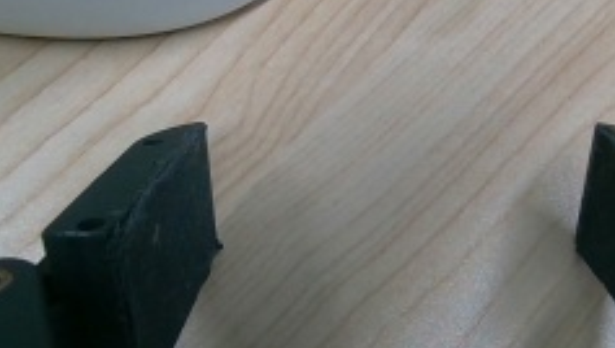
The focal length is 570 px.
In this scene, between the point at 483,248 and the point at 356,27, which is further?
the point at 356,27

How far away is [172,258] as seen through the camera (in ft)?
0.267

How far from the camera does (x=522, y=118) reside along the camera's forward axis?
112 mm

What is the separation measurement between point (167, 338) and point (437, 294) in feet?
0.151

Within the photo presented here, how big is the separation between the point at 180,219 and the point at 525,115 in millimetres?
72

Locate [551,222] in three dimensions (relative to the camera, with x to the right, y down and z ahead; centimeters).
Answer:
(4.6, 0.9, 10.2)

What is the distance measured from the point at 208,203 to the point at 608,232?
0.063 meters

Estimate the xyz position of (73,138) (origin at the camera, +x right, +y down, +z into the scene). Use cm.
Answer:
(-4.6, -0.7, 11.7)

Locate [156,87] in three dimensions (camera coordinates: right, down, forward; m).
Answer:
(-0.031, -0.018, 0.122)

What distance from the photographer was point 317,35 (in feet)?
0.410

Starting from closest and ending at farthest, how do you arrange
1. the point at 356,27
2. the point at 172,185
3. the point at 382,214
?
1. the point at 172,185
2. the point at 382,214
3. the point at 356,27

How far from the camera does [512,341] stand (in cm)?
9.3

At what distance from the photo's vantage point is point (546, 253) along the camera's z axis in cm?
9.9

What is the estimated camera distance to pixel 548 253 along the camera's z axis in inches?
3.91

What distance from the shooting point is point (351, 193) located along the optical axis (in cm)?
10.8

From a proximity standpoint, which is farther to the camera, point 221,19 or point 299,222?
point 221,19

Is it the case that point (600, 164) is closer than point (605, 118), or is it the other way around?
point (600, 164)

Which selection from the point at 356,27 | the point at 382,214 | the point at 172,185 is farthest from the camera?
the point at 356,27

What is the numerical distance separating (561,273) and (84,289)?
7.8 centimetres

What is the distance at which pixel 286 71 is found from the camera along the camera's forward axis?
0.121m

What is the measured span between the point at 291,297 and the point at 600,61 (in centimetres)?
8.3

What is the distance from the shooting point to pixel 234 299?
100mm
